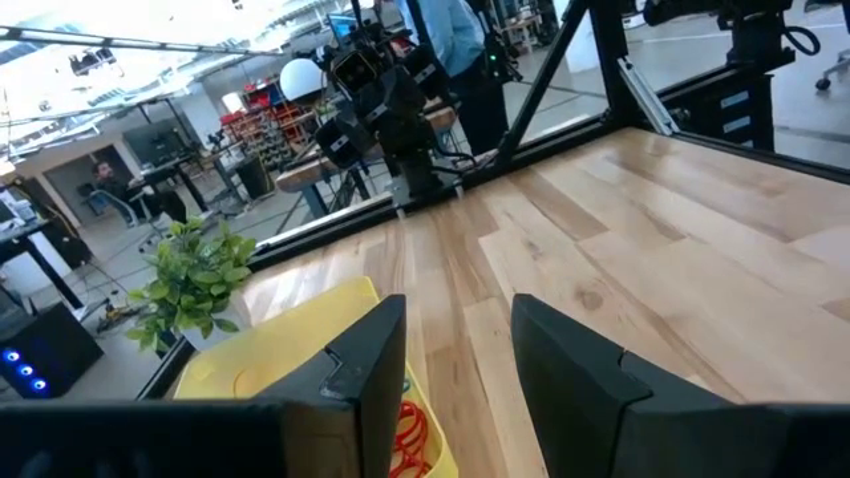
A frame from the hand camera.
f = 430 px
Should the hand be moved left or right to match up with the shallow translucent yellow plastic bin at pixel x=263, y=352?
left
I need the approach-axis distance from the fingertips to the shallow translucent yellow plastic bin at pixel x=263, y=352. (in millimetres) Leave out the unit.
261
